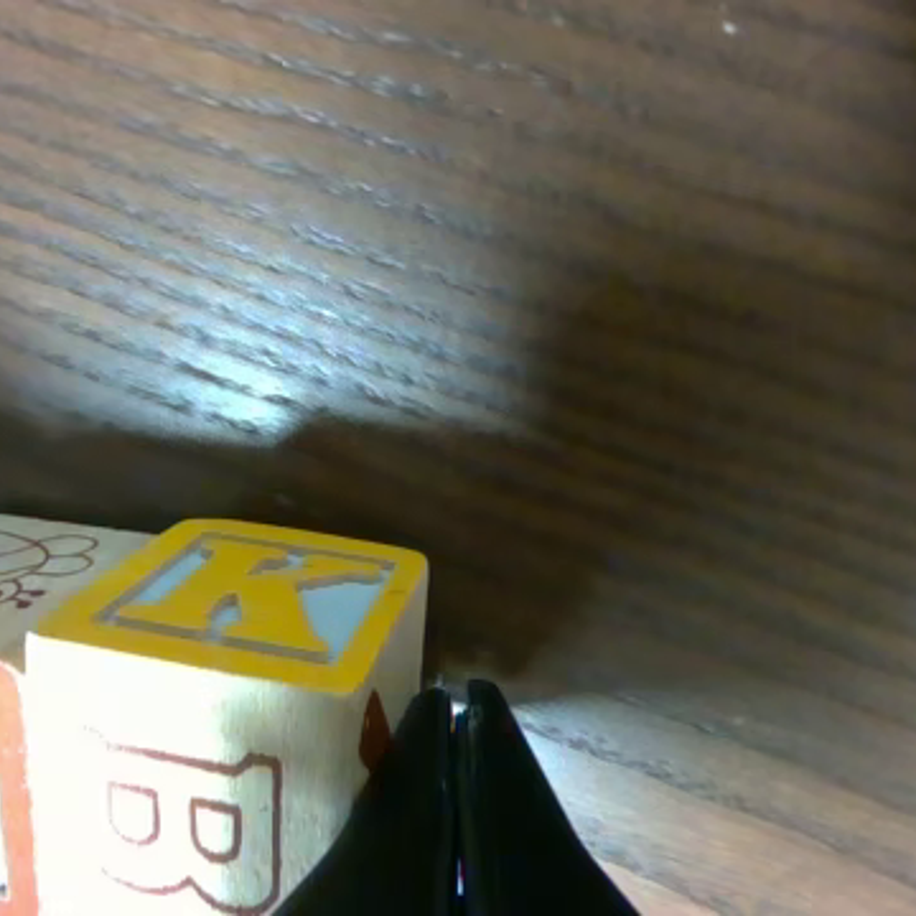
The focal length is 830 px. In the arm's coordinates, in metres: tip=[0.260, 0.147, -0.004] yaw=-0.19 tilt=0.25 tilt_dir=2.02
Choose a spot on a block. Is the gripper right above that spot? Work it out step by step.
Block: pixel (227, 662)
Where the gripper would land: (449, 707)
Error right in the image ≈ -0.015 m
Error up in the image ≈ 0.021 m
Image right, in the arm's axes = (cos(yaw), sin(yaw)) = (cos(-0.19), sin(-0.19)) = (0.982, -0.189)
Image up, in the arm's axes = (-sin(yaw), cos(yaw)) = (0.189, 0.982)
Move = error right × image right + error up × image up = -0.015 × (0.982, -0.189) + 0.021 × (0.189, 0.982) = (-0.011, 0.023) m
Target = tip + move = (0.260, 0.147) + (-0.011, 0.023) = (0.249, 0.170) m
Length of the move = √((-0.011)² + 0.023²) = 0.025 m
Lined up (within 0.02 m)? 0.025 ≥ 0.02, so no
